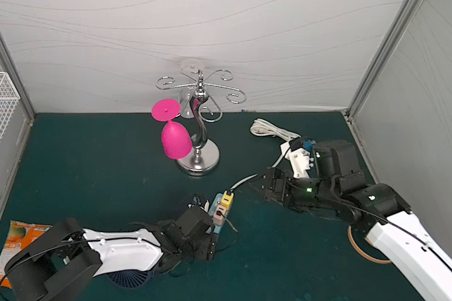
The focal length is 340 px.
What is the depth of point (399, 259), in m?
0.49
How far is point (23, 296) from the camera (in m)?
0.46
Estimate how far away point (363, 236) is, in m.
0.54
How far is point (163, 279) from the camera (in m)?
0.85
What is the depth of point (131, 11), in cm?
97.2
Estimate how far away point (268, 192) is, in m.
0.66
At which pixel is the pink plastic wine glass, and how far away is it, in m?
(176, 141), 0.933 m
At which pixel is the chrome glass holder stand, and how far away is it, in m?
(199, 105), 0.935 m
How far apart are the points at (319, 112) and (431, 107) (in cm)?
36.5
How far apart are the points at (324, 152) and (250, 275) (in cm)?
43.3
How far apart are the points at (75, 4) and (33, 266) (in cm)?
74.2
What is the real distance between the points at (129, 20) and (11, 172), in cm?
63.6
